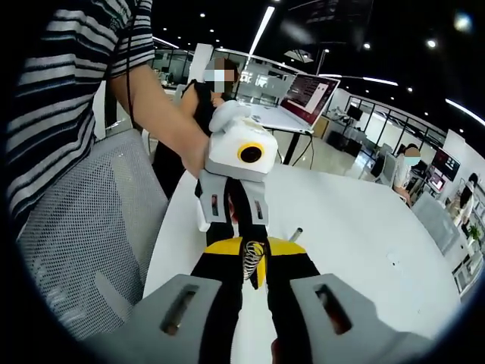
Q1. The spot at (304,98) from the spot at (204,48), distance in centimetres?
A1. 476 centimeters.

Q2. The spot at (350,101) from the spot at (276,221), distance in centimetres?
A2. 638 centimeters.

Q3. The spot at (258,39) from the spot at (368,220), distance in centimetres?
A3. 530 centimeters.

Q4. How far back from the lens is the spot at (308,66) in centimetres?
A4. 436 centimeters.

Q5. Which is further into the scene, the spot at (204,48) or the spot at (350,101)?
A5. The spot at (350,101).

